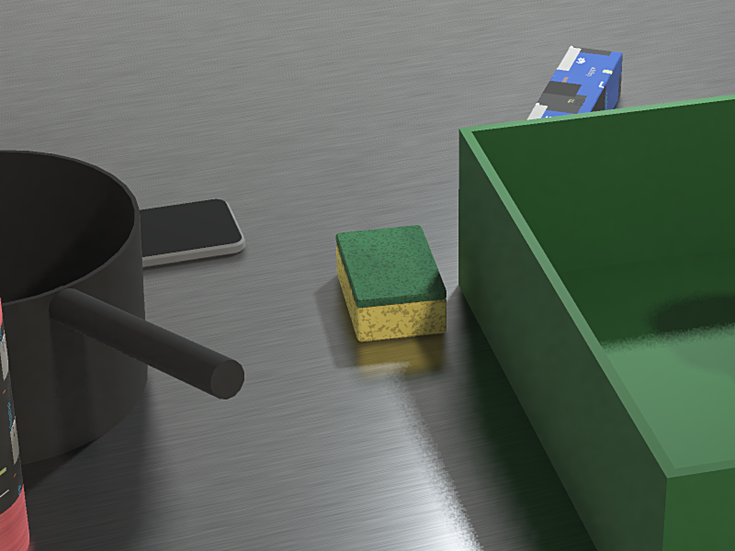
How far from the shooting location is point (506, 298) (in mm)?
1358

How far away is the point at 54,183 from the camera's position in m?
1.419

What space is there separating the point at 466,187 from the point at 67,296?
300mm

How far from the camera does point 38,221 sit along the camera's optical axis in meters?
1.438

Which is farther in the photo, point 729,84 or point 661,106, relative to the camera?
point 729,84

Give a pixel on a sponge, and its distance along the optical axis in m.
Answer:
(390, 283), 1.423 m

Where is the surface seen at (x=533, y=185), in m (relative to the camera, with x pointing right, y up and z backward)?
(0.111, 0.060, -1.450)

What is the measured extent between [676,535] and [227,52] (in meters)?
0.821

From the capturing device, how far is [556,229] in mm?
1471

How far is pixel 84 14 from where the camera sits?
188.5 centimetres

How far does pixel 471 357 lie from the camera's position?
4.608ft

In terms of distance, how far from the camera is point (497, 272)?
4.501 feet

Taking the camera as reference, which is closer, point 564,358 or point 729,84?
point 564,358

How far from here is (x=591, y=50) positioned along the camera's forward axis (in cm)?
171.4

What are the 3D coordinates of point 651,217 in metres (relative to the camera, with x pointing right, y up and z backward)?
(0.195, 0.040, -1.484)

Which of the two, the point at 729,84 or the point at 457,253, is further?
the point at 729,84

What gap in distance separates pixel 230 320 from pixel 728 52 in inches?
22.23

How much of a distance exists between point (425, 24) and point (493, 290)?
1.703 ft
